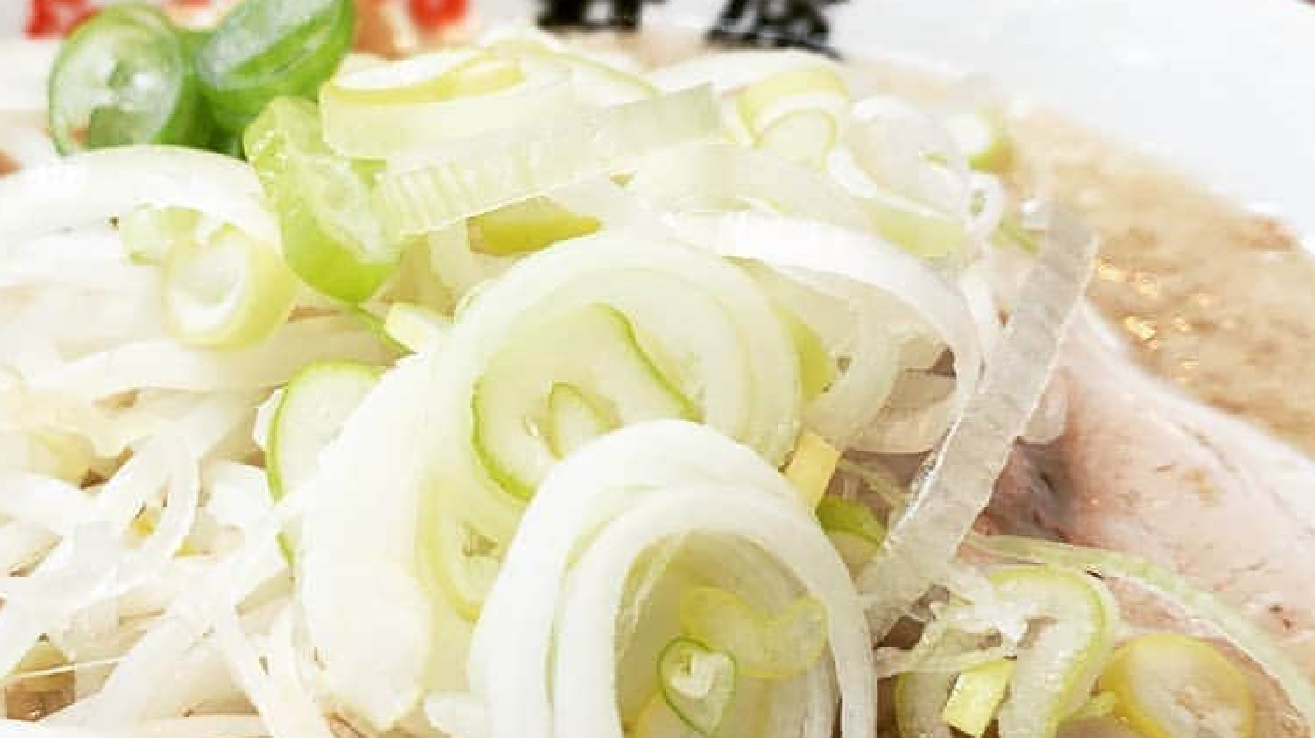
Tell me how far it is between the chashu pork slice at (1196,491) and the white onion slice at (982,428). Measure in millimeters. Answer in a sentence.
distance from the chashu pork slice at (1196,491) to the white onion slice at (982,428) is roughly 39 mm
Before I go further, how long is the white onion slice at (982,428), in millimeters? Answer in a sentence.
The longest measurement of the white onion slice at (982,428) is around 38 mm.
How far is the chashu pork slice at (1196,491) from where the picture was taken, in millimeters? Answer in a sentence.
The chashu pork slice at (1196,491) sits 271 mm from the camera.
